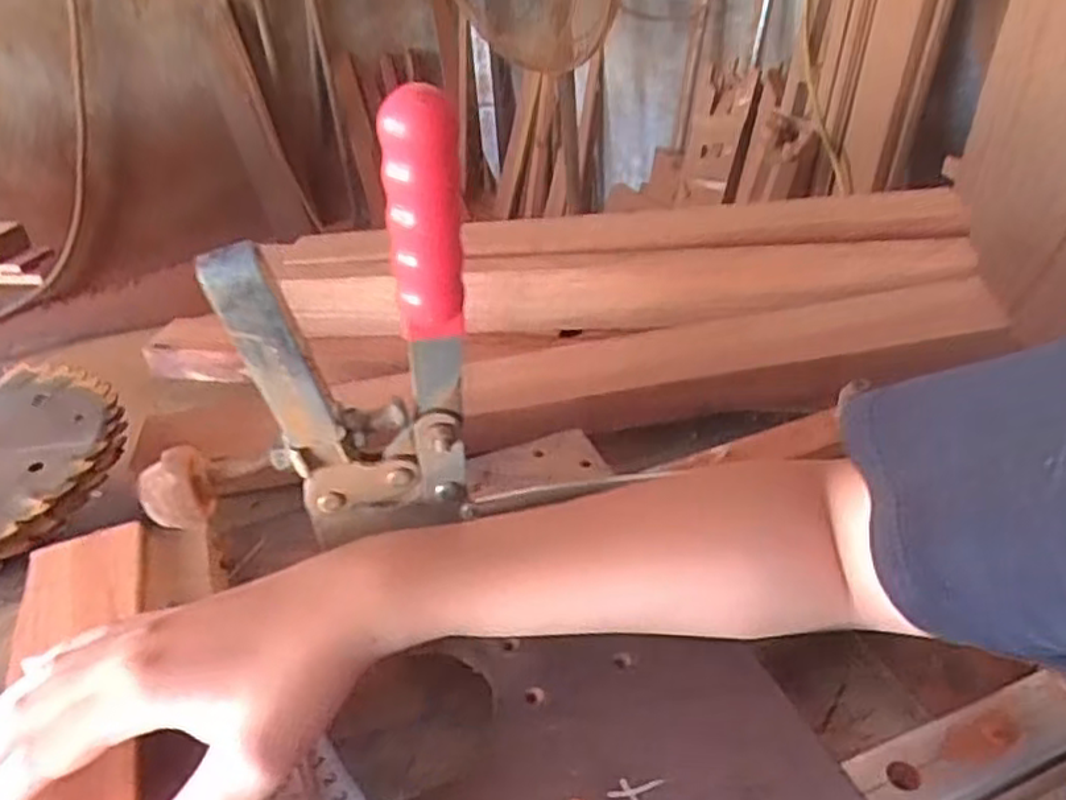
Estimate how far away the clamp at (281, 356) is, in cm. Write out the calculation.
Endpoints: (403, 84), (400, 528)
Actual size ≈ 17.2 cm
Size in the image = √((403 − 400)² + (528 − 84)²) = 444 px
Focal length ≈ 830 px
Distance from the camera = focal length × actual size / size in the image = 830 × 17.2 / 444 = 32.2 cm
